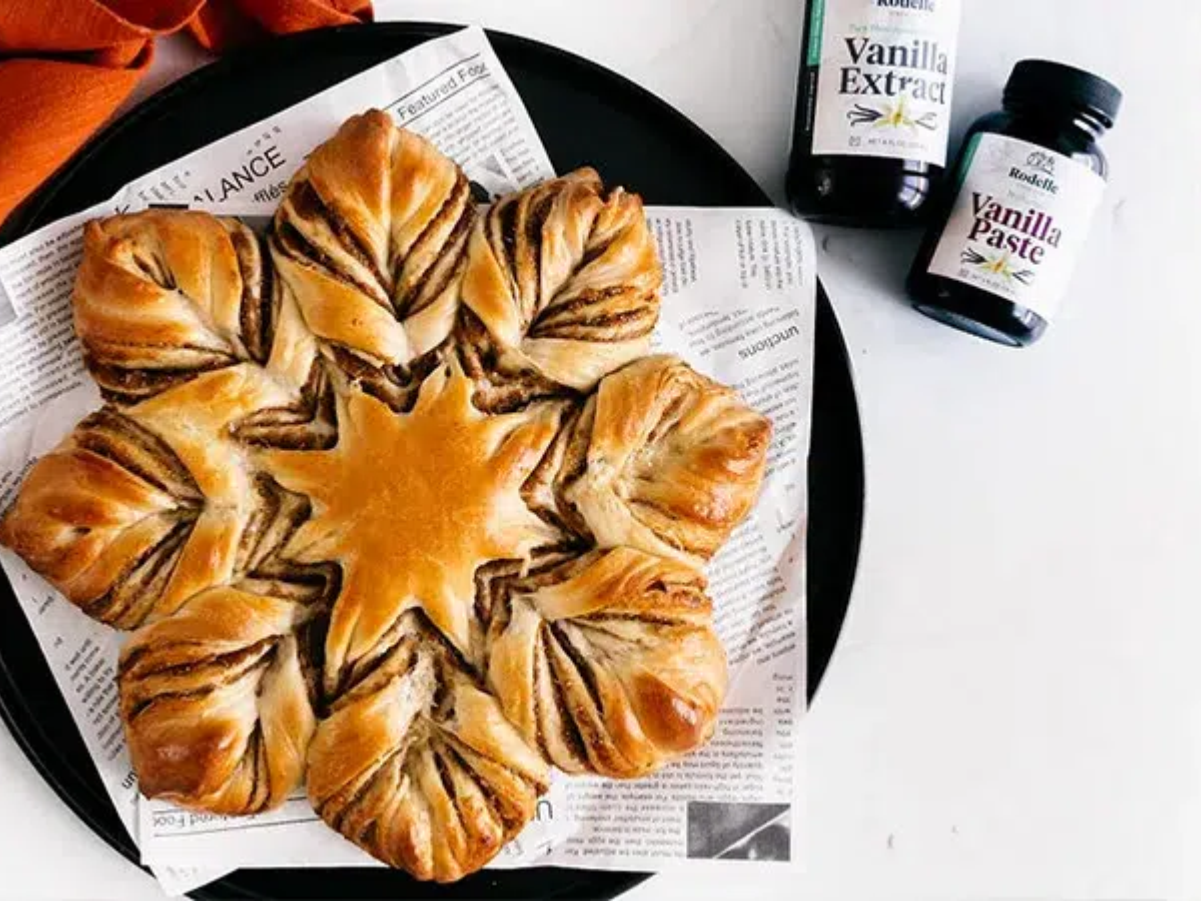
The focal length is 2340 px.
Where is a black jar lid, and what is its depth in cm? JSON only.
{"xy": [1063, 89], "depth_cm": 81.7}
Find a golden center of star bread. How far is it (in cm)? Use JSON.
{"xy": [415, 509], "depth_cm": 78.5}
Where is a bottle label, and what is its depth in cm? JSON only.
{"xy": [1017, 221], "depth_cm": 81.7}
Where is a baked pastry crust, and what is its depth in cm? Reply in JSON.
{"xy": [393, 497], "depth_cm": 78.5}
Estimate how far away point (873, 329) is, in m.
0.867
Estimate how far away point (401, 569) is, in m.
0.785
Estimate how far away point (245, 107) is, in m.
0.835
